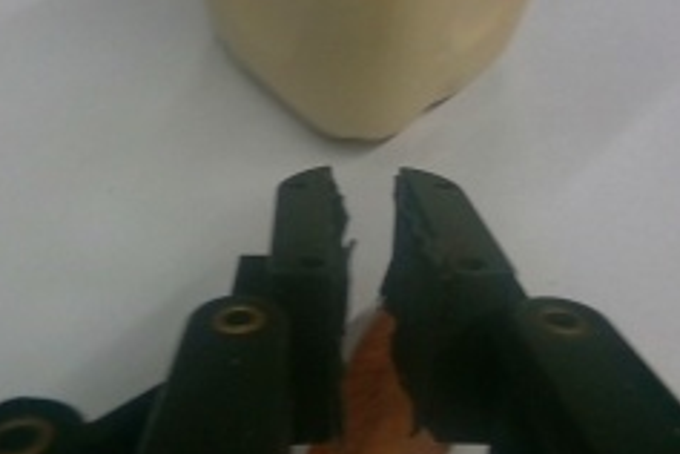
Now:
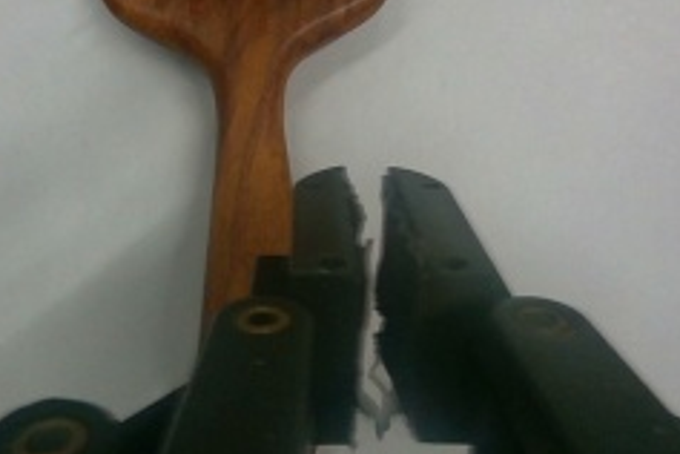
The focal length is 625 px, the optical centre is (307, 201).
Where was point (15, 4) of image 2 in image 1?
out of view
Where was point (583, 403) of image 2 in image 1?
on the gripper
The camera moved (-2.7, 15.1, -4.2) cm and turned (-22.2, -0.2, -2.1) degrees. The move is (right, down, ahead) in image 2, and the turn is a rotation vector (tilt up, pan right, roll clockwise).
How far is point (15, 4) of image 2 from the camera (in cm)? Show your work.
Match in image 1: out of view, so can't triangulate
Depth ≈ 18.3 cm
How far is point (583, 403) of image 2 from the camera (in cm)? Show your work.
Match in image 1: it moves with the camera, so can't triangulate
Depth ≈ 5.7 cm
